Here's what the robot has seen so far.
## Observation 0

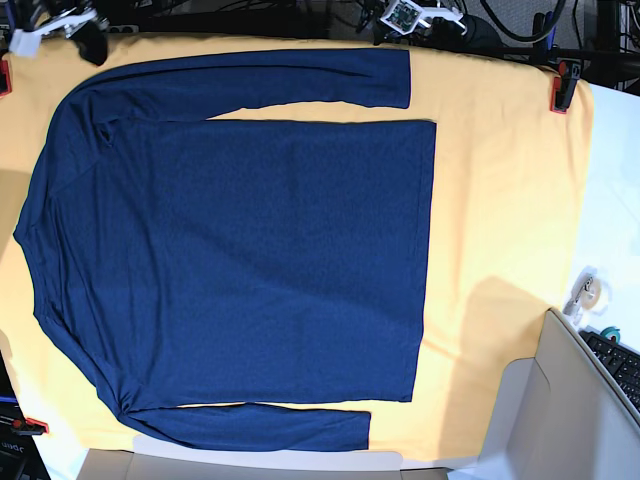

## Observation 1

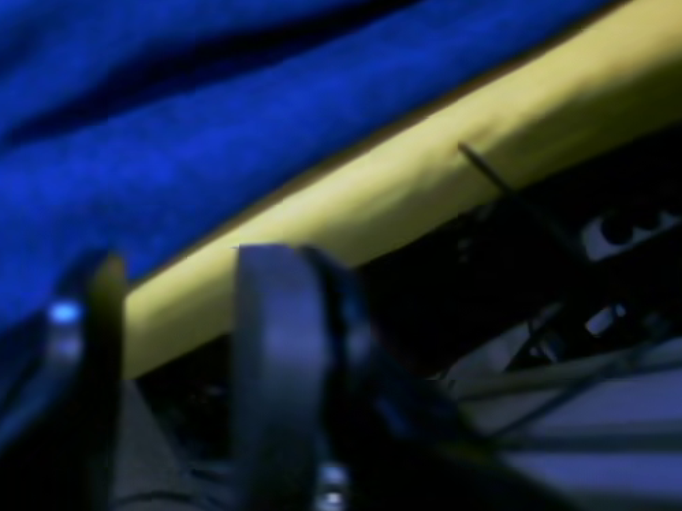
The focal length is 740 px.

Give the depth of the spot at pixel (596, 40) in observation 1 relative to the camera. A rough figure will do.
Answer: 20 cm.
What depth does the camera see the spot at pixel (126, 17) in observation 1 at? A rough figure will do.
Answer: 17 cm.
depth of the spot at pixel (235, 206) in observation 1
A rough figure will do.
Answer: 17 cm.
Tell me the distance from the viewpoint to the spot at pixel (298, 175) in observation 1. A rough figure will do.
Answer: 17 cm.
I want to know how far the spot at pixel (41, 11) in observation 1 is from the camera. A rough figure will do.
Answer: 16 cm.
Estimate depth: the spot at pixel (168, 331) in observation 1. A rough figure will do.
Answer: 17 cm.
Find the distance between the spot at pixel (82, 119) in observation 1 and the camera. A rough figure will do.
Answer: 16 cm.
